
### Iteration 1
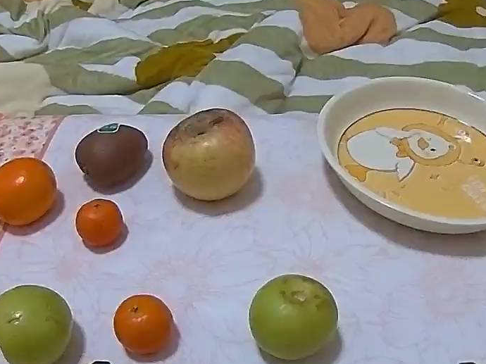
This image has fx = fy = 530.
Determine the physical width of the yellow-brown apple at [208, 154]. 6.9cm
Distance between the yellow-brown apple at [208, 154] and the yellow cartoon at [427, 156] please 20.2cm

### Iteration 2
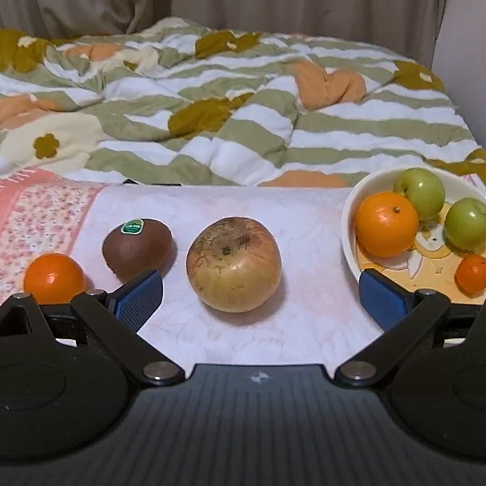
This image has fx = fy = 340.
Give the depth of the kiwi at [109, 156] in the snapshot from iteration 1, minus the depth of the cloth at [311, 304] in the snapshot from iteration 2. 14.2cm

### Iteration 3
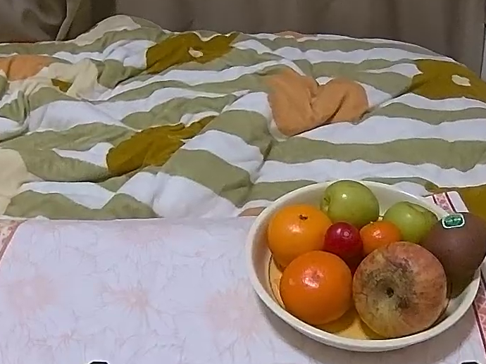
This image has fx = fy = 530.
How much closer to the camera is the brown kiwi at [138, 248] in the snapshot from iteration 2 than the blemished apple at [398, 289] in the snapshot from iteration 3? 11.3cm
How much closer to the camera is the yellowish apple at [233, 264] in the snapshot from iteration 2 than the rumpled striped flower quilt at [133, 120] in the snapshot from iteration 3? 82.0cm
